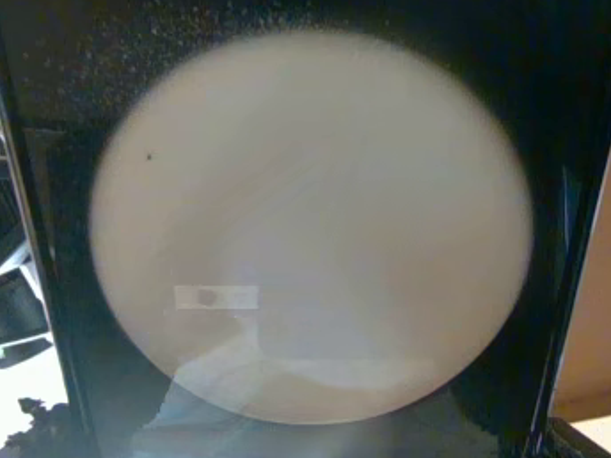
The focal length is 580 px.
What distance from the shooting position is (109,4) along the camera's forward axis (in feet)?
0.210

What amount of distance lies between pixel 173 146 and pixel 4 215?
0.300m

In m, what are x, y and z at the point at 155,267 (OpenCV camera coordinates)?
(-0.020, 0.005, 0.076)

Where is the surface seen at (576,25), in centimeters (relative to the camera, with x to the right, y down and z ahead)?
(3.1, -2.3, 6.4)

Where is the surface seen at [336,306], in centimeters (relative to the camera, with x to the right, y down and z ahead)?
(0.4, 1.0, 7.7)

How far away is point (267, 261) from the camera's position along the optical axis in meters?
0.075

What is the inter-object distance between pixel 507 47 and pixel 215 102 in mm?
34

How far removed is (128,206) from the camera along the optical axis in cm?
7.3

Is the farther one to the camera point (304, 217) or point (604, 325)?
point (604, 325)

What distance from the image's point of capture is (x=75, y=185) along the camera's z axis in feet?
0.235

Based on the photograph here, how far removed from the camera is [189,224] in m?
0.073

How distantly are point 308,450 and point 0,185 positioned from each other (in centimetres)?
29.8

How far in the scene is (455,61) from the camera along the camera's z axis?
0.066 m

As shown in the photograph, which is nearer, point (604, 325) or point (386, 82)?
point (386, 82)

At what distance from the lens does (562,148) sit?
6.9 centimetres

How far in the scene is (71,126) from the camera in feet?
0.226

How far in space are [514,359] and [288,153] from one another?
0.142 feet

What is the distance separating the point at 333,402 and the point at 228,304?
22 mm

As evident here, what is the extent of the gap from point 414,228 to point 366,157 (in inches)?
0.44

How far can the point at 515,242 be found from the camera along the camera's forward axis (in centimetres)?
7.4

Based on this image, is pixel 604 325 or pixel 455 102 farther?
pixel 604 325
